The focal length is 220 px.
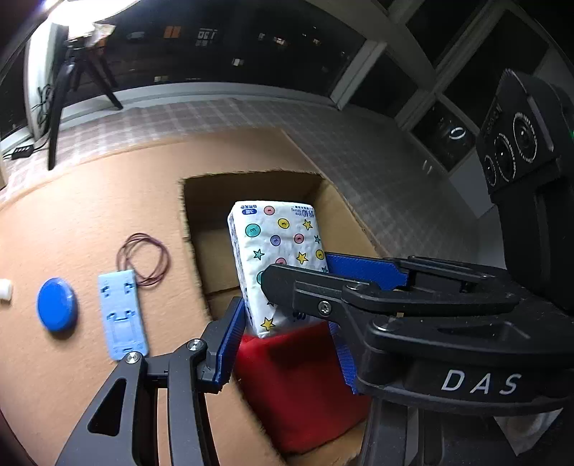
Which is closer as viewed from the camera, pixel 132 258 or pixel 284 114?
pixel 132 258

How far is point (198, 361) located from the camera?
0.237 feet

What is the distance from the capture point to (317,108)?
1.903 feet

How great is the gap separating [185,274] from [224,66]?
48.6 centimetres

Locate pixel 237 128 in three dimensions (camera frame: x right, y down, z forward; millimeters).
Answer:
(-86, -203, 343)

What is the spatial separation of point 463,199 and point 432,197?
2.122ft

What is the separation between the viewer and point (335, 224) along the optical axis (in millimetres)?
257

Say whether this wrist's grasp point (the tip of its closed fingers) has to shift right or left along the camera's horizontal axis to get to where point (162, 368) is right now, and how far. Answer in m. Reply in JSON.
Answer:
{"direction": "left", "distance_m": 0.048}

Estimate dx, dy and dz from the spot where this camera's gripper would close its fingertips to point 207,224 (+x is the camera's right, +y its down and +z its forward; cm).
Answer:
(-8.1, -5.6, 8.7)

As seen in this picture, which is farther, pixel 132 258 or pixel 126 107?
pixel 126 107

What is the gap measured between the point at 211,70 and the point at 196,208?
1.328ft

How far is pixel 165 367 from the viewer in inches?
2.61

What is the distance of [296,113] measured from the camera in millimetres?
488

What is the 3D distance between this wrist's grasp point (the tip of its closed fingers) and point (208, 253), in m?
0.11

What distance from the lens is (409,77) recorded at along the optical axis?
0.68 meters

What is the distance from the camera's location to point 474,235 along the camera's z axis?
2.274 ft

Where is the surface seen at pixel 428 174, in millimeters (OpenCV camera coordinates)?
(597, -298, 758)

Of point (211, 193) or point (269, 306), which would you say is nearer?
point (269, 306)

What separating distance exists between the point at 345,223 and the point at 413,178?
0.53 metres

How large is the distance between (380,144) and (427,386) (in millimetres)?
755

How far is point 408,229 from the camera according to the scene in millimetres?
403

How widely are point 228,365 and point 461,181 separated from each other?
4.547ft

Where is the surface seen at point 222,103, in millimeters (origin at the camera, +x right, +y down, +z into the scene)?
(-136, -300, 384)

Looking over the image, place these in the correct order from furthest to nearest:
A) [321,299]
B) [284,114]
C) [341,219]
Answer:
[284,114] → [341,219] → [321,299]

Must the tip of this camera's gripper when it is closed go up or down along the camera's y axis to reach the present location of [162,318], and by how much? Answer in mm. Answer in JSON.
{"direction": "down", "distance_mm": 27}

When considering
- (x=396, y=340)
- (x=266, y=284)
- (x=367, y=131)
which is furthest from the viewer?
(x=367, y=131)

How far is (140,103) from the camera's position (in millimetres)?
288
